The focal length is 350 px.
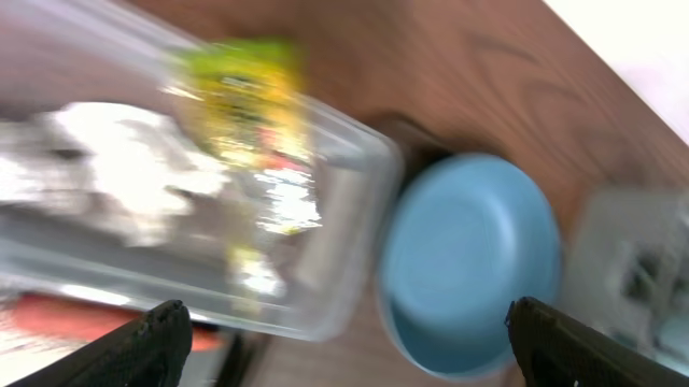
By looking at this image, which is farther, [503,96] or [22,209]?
[503,96]

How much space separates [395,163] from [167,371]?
0.272m

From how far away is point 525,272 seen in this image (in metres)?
0.365

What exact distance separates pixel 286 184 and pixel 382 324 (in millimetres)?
195

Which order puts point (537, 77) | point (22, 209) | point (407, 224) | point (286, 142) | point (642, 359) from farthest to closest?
point (537, 77)
point (407, 224)
point (22, 209)
point (286, 142)
point (642, 359)

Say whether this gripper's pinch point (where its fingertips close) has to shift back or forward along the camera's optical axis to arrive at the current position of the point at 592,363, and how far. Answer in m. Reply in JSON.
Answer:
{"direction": "back", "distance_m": 0.030}

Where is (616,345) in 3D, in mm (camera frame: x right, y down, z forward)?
(52, 29, 67)

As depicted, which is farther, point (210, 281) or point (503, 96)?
point (503, 96)

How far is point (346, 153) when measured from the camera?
0.804ft

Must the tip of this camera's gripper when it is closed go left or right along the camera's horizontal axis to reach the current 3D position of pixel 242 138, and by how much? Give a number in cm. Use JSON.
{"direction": "left", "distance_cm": 5.5}

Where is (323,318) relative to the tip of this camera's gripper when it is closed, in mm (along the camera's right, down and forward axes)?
(-20, 77, 216)

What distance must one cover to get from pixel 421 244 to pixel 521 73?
0.742 feet

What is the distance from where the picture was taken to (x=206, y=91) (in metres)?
0.173

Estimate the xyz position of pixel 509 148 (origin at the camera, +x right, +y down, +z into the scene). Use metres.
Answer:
(0.181, -0.051, 0.389)

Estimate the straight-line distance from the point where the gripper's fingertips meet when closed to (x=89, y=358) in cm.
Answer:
5.6

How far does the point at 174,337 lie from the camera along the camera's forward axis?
88mm

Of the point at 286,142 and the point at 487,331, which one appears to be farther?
the point at 487,331

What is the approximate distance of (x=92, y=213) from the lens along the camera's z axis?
236mm

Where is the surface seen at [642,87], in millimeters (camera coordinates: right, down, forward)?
(385, -139, 452)

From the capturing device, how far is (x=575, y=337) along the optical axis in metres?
0.071

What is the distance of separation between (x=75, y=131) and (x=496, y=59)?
382 millimetres

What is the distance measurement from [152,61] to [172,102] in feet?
0.102

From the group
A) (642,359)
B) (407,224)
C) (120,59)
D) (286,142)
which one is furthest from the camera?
(407,224)

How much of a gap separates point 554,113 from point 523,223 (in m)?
0.152

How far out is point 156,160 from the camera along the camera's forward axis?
23.0cm

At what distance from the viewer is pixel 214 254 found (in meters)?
0.275

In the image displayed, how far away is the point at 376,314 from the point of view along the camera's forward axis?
1.088ft
